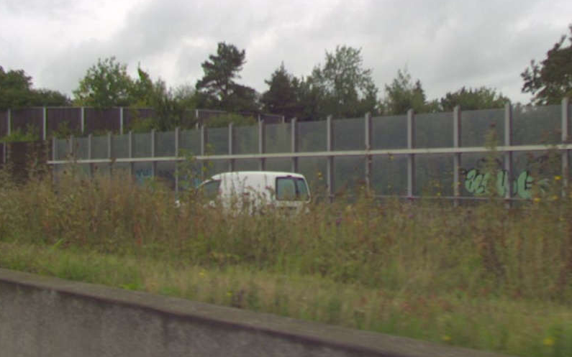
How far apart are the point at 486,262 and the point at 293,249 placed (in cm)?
161

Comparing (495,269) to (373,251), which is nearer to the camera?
(495,269)

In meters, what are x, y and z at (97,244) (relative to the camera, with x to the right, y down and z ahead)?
(-1.79, 0.61, 6.85)

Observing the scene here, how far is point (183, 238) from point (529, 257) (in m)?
3.46

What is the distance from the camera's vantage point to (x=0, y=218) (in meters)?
8.68

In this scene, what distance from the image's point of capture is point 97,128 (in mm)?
75728

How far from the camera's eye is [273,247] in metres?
5.43

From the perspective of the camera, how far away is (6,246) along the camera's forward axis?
24.1ft

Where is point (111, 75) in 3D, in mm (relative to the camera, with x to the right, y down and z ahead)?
(-18663, -10755, 76938)

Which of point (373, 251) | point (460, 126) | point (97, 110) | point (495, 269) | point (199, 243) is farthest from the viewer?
point (97, 110)

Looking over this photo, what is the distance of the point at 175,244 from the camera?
6.32 meters

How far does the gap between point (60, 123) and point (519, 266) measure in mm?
75889

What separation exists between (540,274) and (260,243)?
6.63 feet

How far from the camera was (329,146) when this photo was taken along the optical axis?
30173mm

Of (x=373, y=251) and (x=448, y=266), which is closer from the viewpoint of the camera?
(x=448, y=266)

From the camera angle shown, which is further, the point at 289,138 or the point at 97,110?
the point at 97,110

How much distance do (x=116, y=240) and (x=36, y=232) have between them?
1513 millimetres

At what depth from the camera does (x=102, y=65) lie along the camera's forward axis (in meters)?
76.6

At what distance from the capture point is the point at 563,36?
39181 millimetres

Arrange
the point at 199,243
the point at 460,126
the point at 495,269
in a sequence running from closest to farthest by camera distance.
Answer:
the point at 495,269 → the point at 199,243 → the point at 460,126

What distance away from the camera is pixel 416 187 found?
5.16m

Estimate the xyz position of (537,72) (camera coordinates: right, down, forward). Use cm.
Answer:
(1476, -605, 4189)

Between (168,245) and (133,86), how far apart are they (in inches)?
2952
